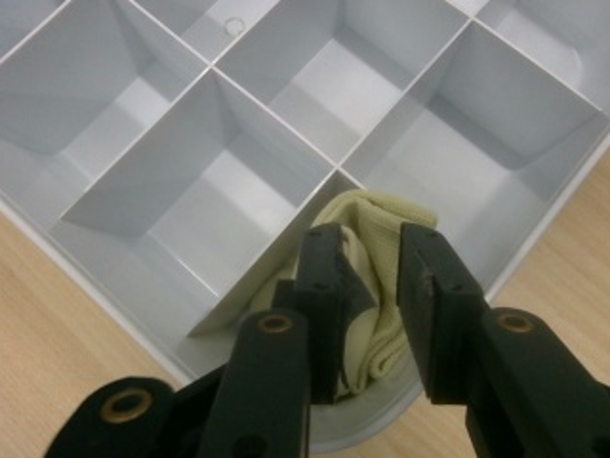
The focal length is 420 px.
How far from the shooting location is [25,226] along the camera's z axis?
0.405 ft

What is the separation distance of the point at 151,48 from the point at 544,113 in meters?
0.182

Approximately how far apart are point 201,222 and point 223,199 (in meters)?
0.015

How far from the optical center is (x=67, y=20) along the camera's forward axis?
17.3 centimetres

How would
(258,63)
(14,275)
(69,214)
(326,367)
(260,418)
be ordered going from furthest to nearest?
(14,275) → (258,63) → (69,214) → (326,367) → (260,418)

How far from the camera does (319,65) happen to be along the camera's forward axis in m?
0.213

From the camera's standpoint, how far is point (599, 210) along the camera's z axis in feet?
0.625

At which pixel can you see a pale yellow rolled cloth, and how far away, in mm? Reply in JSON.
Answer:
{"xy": [376, 222], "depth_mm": 124}

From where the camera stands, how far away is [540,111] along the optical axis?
6.41 inches

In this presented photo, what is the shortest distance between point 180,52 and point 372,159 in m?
0.092

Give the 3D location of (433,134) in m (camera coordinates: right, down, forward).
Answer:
(0.064, -0.047, 0.202)

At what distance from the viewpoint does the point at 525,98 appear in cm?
16.4

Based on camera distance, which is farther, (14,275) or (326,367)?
(14,275)

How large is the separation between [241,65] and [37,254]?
0.135m

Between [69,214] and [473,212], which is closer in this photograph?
[69,214]

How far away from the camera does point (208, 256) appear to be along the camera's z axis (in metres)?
0.198

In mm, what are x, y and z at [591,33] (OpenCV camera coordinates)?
(141, -96, 193)

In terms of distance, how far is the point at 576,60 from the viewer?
0.202 m
